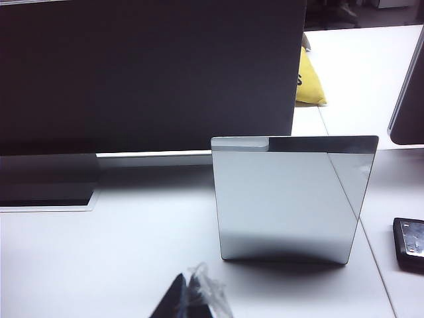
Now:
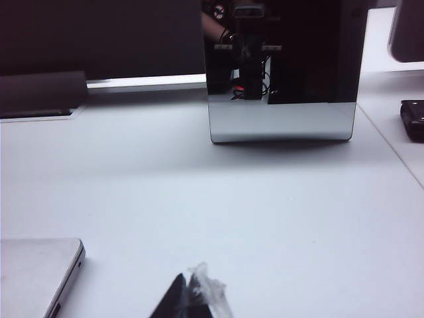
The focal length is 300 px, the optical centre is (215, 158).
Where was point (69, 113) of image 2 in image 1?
[86, 202]
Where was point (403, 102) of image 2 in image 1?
[395, 219]
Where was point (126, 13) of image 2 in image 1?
[134, 103]
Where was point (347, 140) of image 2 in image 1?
[344, 264]
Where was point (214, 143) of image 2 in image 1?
[224, 260]
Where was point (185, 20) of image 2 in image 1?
[192, 109]
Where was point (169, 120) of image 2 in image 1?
[180, 217]
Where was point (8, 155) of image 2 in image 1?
[37, 267]
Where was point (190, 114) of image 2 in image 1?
[199, 208]
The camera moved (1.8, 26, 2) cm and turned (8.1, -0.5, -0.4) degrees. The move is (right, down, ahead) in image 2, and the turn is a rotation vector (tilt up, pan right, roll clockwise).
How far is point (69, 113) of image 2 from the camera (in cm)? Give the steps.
Match in image 1: (86, 202)
Lens distortion: small
With the camera's turn undone = (86, 202) rotated by (-8.1, 0.5, 0.4) degrees = (85, 245)
Parallax in y = 245 − 113 = 132 px
Pixels from centre = 245 − 158 = 87 px
Depth = (focal length × move down − pixels from centre × move ahead) ÷ parallax = (300 × 26 − 87 × 2) ÷ 132 = (7800 − 174) ÷ 132 = 7626 ÷ 132 = 57.8 cm
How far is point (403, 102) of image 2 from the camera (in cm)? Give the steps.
Match in image 1: (395, 219)
Lens distortion: small
With the camera's turn undone = (395, 219) rotated by (-8.1, 0.5, 0.4) degrees = (405, 267)
Parallax in y = 267 − 102 = 165 px
Pixels from centre = 267 − 158 = 109 px
Depth = (focal length × move down − pixels from centre × move ahead) ÷ parallax = (300 × 26 − 109 × 2) ÷ 165 = (7800 − 218) ÷ 165 = 7582 ÷ 165 = 46.0 cm
